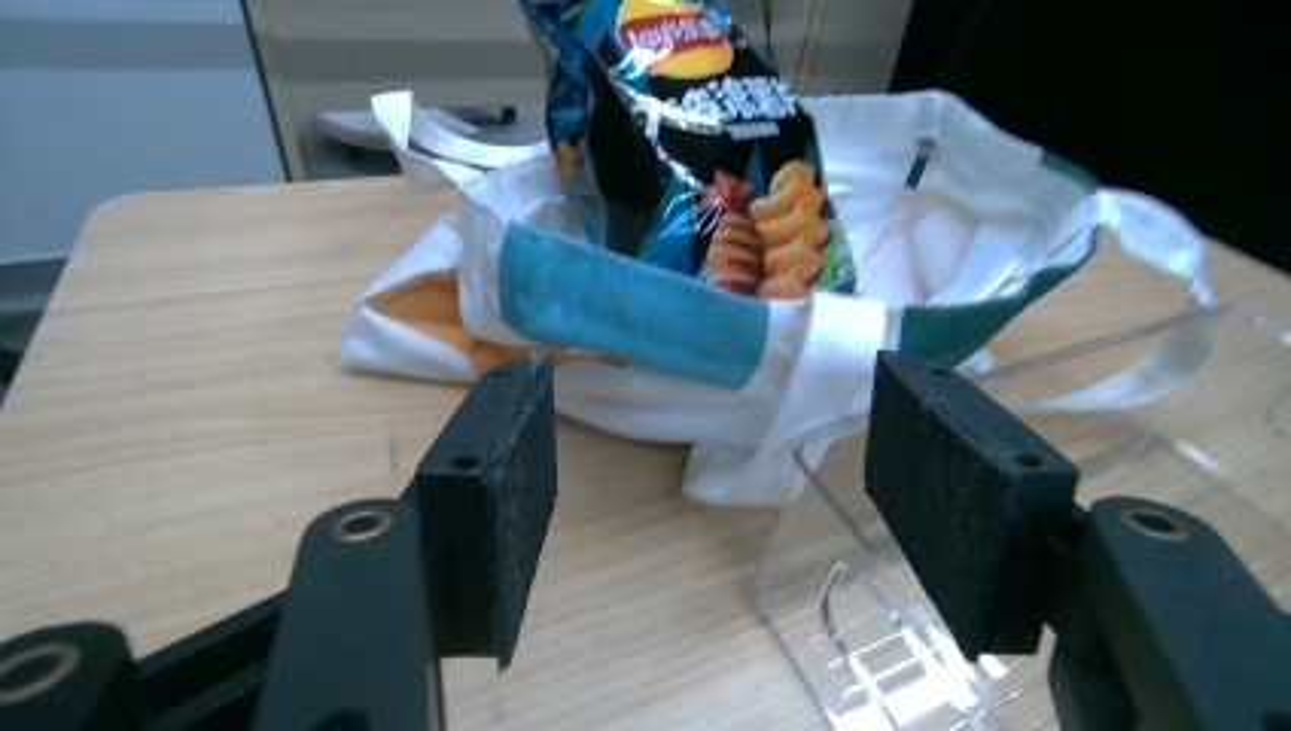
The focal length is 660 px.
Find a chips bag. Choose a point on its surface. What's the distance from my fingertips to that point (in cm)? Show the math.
Where the fingertips would meet: pixel (705, 377), depth: about 11.2 cm
Chips bag: pixel (680, 123), depth: about 27.6 cm
Forward = object depth - fingertip depth = 27.6 - 11.2 = 16.4 cm
Right of the fingertips: about 0.4 cm
Down from the fingertips: about -10.3 cm
Total distance = sqrt(forward^2 + right^2 + down^2) = sqrt(16.4^2 + 0.4^2 + (-10.3)^2) = 19.4 cm
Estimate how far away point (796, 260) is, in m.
0.295
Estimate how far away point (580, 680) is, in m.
0.219
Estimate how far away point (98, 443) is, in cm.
27.1
